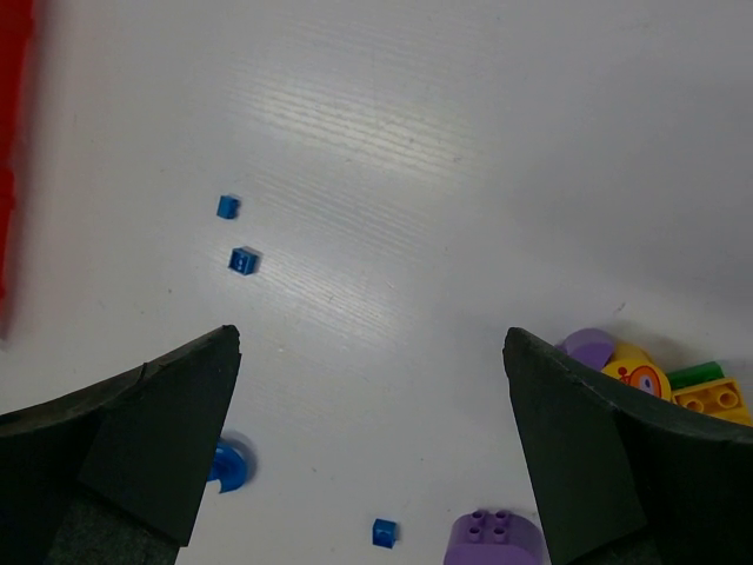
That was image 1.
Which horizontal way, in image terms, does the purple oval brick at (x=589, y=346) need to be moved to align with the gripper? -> Left.
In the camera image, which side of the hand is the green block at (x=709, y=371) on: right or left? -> Right.
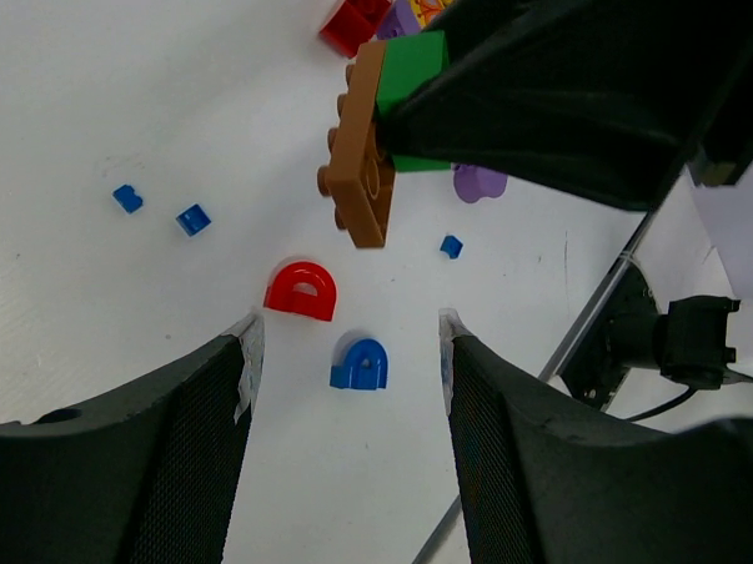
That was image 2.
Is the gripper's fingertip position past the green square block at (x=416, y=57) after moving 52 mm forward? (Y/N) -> N.
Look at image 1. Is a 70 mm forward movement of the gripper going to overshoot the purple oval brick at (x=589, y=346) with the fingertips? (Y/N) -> Y.
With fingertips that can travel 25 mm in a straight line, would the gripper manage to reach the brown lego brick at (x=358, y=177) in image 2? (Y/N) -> N.
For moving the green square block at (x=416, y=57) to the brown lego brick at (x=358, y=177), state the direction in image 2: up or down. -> Down.
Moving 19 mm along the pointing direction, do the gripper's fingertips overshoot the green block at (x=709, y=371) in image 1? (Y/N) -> N.
